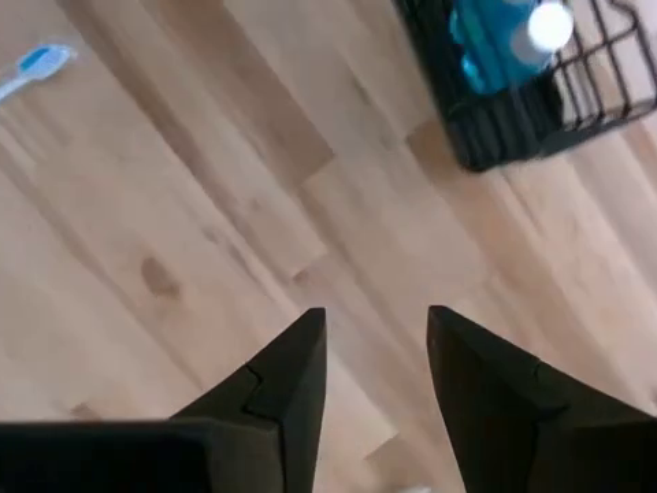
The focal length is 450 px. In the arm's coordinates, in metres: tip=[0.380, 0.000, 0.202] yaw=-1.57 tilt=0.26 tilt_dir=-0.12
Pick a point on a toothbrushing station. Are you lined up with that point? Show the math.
Toothbrushing station: at (531, 62)
Where the gripper would land: (347, 244)
Error right in the picture ~ 0.090 m
Error up in the picture ~ 0.102 m
Picture right, in the arm's axes = (cos(yaw), sin(yaw)) = (cos(-1.57), sin(-1.57)) = (0.001, -1.000)
Picture up, in the arm's axes = (-sin(yaw), cos(yaw)) = (1.000, 0.001)
Move = error right * picture right + error up * picture up = 0.090 * (0.001, -1.000) + 0.102 * (1.000, 0.001) = (0.102, -0.090) m
Goal = tip + move = (0.380, 0.000) + (0.102, -0.090) = (0.482, -0.090) m
Distance to move = sqrt(0.102**2 + (-0.090)**2) = 0.136 m
Lined up (within 0.02 m)? 0.136 >= 0.02, so no
